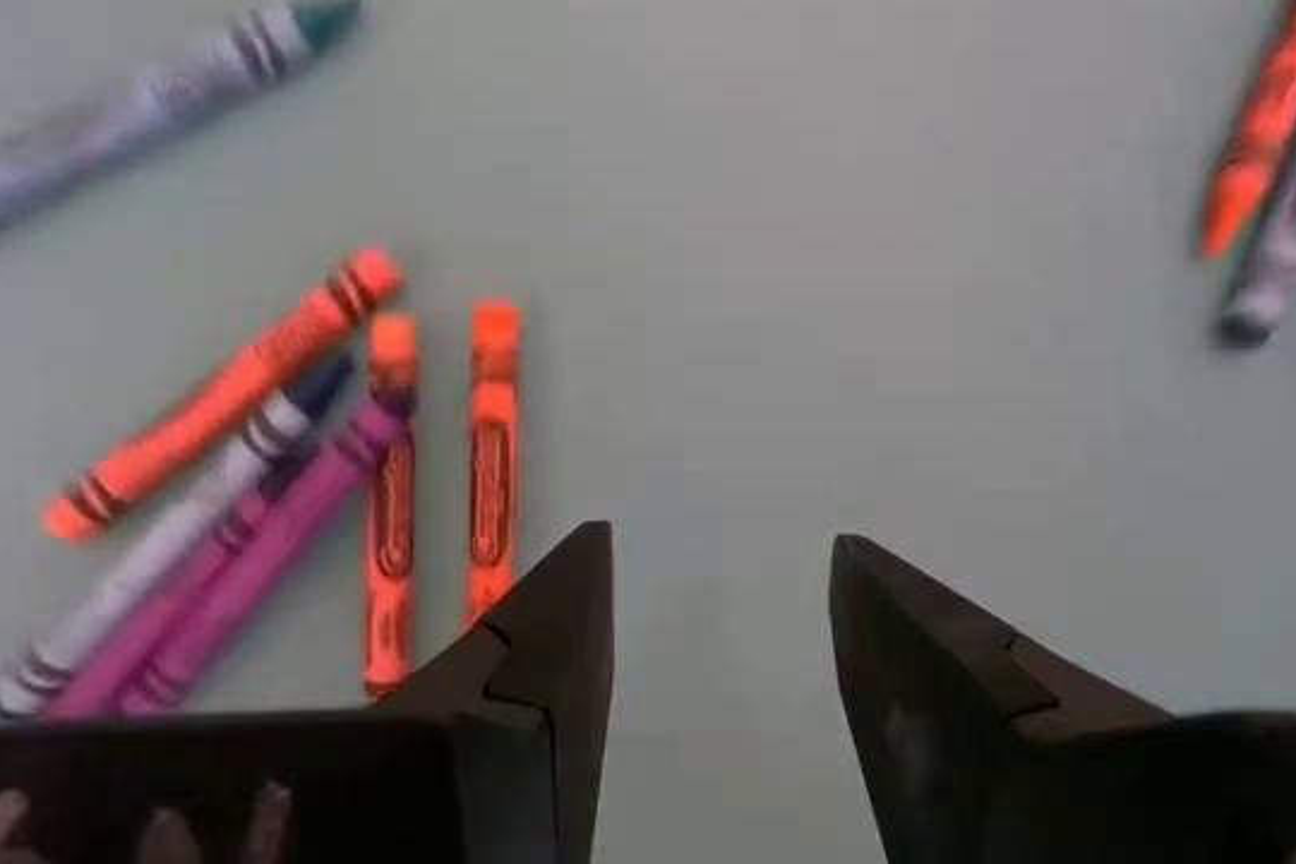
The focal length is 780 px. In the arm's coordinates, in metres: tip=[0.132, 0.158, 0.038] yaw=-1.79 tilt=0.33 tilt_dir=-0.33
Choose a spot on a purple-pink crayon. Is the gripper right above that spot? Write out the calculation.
Purple-pink crayon: pixel (344, 464)
Where the gripper would land: (696, 519)
Offset right in the picture ~ -0.067 m
Offset up in the picture ~ 0.012 m
Picture right, in the arm's axes = (cos(yaw), sin(yaw)) = (cos(-1.79), sin(-1.79)) = (-0.217, -0.976)
Picture up, in the arm's axes = (-sin(yaw), cos(yaw)) = (0.976, -0.217)
Move = offset right * picture right + offset up * picture up = -0.067 * (-0.217, -0.976) + 0.012 * (0.976, -0.217) = (0.026, 0.063) m
New position = tip + move = (0.132, 0.158) + (0.026, 0.063) = (0.158, 0.221) m
Length of the move = sqrt(0.026**2 + 0.063**2) = 0.068 m
Lined up (within 0.02 m)? 0.068 >= 0.02, so no
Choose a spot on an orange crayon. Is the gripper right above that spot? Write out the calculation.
Orange crayon: pixel (1273, 145)
Where the gripper would land: (696, 519)
Offset right in the picture ~ 0.117 m
Offset up in the picture ~ 0.077 m
Picture right, in the arm's axes = (cos(yaw), sin(yaw)) = (cos(-1.79), sin(-1.79)) = (-0.217, -0.976)
Picture up, in the arm's axes = (-sin(yaw), cos(yaw)) = (0.976, -0.217)
Move = offset right * picture right + offset up * picture up = 0.117 * (-0.217, -0.976) + 0.077 * (0.976, -0.217) = (0.050, -0.131) m
New position = tip + move = (0.132, 0.158) + (0.050, -0.131) = (0.182, 0.027) m
Length of the move = sqrt(0.050**2 + (-0.131)**2) = 0.140 m
Lined up (within 0.02 m)? 0.140 >= 0.02, so no
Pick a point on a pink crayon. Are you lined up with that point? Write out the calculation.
Pink crayon: pixel (87, 699)
Where the gripper would land: (696, 519)
Offset right in the picture ~ -0.116 m
Offset up in the picture ~ -0.032 m
Picture right, in the arm's axes = (cos(yaw), sin(yaw)) = (cos(-1.79), sin(-1.79)) = (-0.217, -0.976)
Picture up, in the arm's axes = (-sin(yaw), cos(yaw)) = (0.976, -0.217)
Move = offset right * picture right + offset up * picture up = -0.116 * (-0.217, -0.976) + (-0.032) * (0.976, -0.217) = (-0.006, 0.120) m
New position = tip + move = (0.132, 0.158) + (-0.006, 0.120) = (0.126, 0.278) m
Length of the move = sqrt((-0.006)**2 + 0.120**2) = 0.120 m
Lined up (within 0.02 m)? 0.120 >= 0.02, so no
